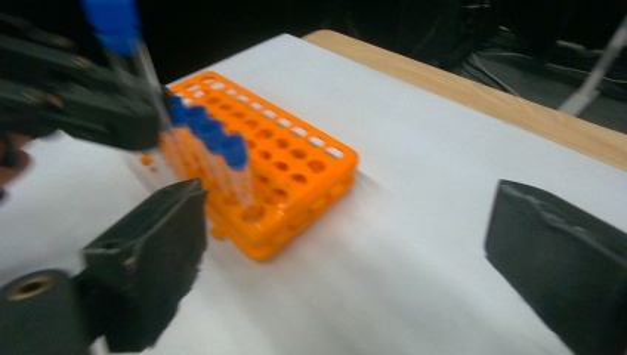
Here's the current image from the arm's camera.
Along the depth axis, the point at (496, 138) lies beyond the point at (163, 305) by 11 inches.
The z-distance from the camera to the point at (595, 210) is 11 inches.
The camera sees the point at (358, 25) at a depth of 60 inches.
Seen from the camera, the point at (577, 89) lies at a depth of 58 inches.
